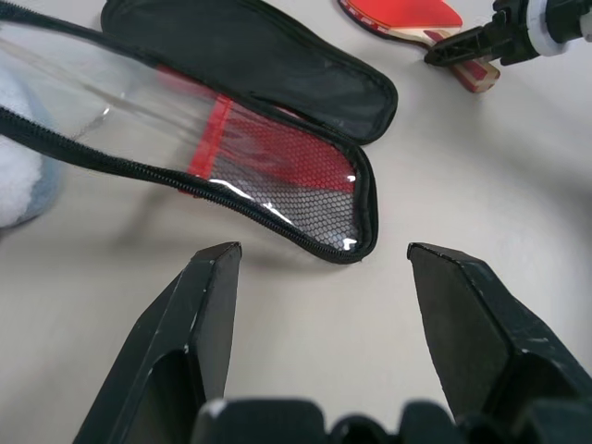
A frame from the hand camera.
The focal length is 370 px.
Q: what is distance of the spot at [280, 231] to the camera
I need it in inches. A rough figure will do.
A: 7
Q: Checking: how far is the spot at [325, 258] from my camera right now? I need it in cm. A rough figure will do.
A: 19
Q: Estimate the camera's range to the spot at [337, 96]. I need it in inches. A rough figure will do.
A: 11
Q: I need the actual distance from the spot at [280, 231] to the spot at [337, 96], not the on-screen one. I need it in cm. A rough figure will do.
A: 14
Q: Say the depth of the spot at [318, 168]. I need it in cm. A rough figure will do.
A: 22
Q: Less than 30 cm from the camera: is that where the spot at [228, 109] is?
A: yes
